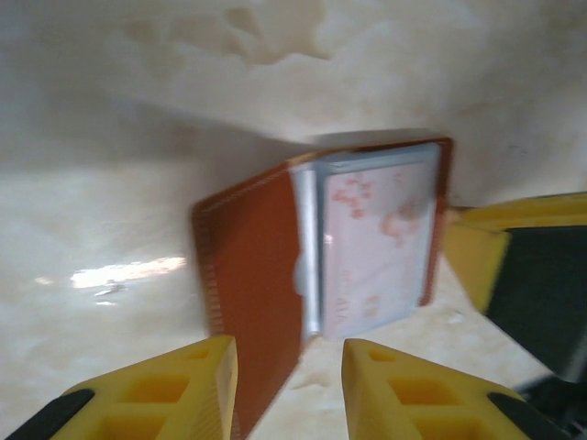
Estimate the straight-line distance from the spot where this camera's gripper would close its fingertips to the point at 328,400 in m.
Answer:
0.162

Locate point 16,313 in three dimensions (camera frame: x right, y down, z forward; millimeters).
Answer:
(-109, 37, 143)

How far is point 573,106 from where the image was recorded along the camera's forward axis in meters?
0.218

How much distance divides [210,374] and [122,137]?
101 millimetres

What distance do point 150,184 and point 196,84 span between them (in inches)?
1.70

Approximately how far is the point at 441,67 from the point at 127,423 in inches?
7.39

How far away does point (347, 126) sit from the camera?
16.7cm

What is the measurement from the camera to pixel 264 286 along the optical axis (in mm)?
154

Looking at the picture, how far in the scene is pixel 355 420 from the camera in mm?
78

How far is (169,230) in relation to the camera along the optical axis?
0.505 feet

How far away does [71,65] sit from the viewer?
0.121 metres

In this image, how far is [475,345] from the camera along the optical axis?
0.893 feet

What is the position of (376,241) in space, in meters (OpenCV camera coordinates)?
(0.043, 0.009, 0.176)

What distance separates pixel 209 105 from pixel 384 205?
0.296ft

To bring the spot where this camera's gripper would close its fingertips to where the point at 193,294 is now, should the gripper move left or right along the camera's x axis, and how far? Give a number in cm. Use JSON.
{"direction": "left", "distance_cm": 4.5}

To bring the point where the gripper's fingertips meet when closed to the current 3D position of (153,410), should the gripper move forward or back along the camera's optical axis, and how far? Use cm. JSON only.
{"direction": "back", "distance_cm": 3.5}

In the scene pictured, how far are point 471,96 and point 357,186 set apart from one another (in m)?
0.086

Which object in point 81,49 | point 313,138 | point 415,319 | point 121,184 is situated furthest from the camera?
point 415,319

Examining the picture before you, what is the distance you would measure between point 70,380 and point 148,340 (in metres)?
0.037

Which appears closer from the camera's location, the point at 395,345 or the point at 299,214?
the point at 299,214

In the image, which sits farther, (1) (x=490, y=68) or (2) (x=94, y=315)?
(1) (x=490, y=68)

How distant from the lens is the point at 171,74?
0.436 ft

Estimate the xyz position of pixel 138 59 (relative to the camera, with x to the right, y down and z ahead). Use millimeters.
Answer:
(-53, -58, 127)

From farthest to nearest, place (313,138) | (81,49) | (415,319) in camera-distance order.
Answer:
1. (415,319)
2. (313,138)
3. (81,49)

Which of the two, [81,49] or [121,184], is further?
[121,184]

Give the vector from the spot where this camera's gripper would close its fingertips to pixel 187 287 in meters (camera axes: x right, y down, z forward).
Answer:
(-0.047, -0.005, 0.073)

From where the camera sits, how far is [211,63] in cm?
13.7
